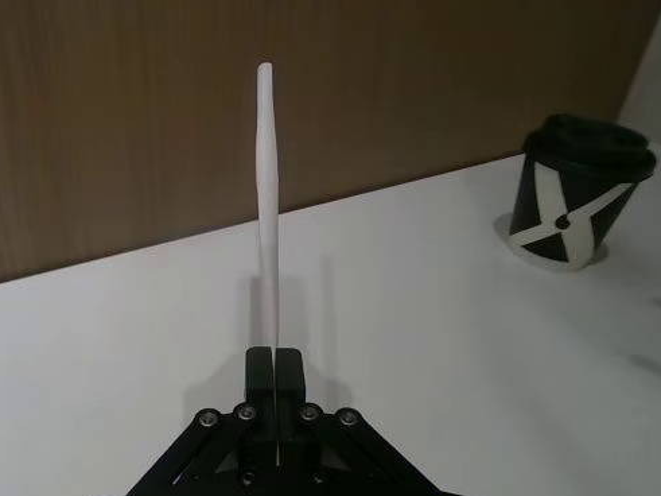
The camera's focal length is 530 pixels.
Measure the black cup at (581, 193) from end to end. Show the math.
Actual span ≈ 11.9 cm
Opposite edges: (567, 269), (596, 120)
Span in the image = √((596 - 567)² + (269 - 120)²) = 152 px
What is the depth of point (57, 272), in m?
0.397
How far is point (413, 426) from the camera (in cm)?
28.9
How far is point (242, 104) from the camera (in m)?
0.417
